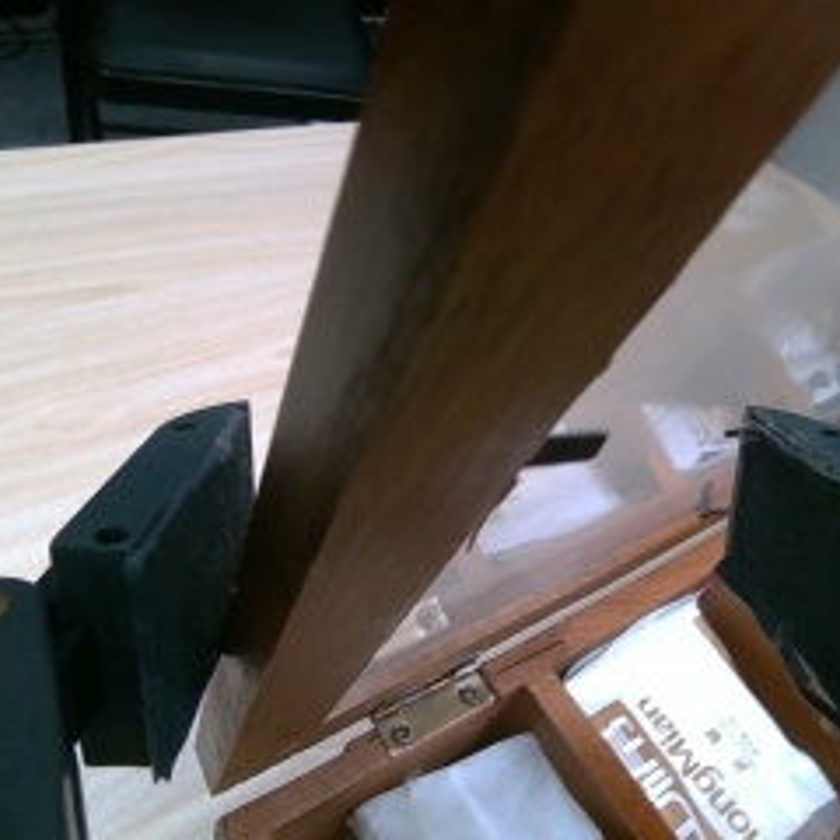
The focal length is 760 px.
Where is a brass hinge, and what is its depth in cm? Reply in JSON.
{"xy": [439, 705], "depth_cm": 14.4}
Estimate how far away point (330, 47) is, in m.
1.032
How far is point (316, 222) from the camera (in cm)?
35.1
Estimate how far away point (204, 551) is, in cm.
7.8
